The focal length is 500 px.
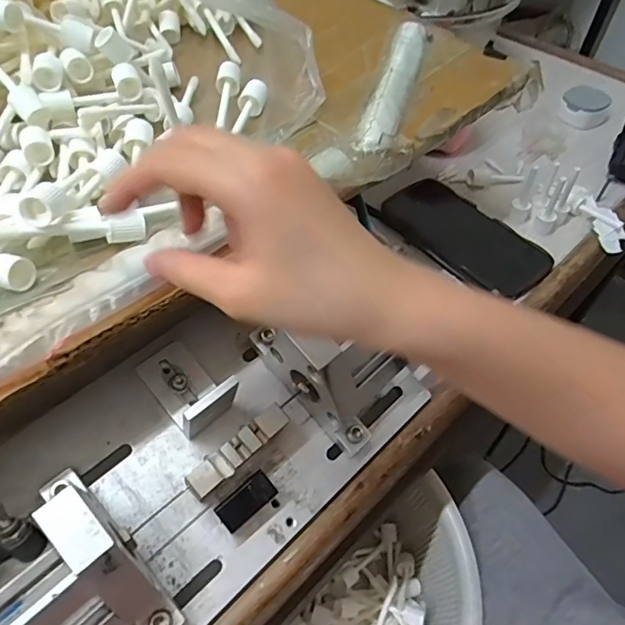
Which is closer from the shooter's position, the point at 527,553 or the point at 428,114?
the point at 428,114

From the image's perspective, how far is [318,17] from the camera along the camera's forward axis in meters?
0.482

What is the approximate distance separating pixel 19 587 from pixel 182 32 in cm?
44.9

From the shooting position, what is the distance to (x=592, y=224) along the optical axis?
520 mm

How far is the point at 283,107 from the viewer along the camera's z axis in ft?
1.254

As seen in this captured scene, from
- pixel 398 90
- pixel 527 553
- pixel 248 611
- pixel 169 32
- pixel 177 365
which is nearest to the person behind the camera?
pixel 248 611

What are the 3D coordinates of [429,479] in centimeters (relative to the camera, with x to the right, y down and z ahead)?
(12.5, 17.8, 53.3)

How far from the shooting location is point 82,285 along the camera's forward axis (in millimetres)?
261

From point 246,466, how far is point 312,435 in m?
0.051

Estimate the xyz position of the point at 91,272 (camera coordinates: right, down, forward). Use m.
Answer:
(-0.119, -0.022, 0.268)

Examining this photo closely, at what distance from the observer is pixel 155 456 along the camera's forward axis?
0.319 metres

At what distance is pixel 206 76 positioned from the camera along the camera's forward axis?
41.8 cm

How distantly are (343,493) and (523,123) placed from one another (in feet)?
1.716

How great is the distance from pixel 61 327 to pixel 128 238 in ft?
0.237

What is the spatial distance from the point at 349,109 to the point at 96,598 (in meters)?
0.352

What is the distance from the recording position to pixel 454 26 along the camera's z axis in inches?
25.11

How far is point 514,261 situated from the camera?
506 mm

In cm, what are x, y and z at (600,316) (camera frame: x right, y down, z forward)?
(90.9, 1.3, 157.9)

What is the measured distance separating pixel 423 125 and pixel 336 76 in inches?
3.92

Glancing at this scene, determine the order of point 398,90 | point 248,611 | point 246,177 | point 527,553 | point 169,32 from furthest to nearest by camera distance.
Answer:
1. point 527,553
2. point 169,32
3. point 398,90
4. point 248,611
5. point 246,177

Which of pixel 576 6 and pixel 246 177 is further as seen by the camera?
pixel 576 6

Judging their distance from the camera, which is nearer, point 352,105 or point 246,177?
point 246,177

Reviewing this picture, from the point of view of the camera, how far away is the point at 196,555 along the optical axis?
30.2 cm
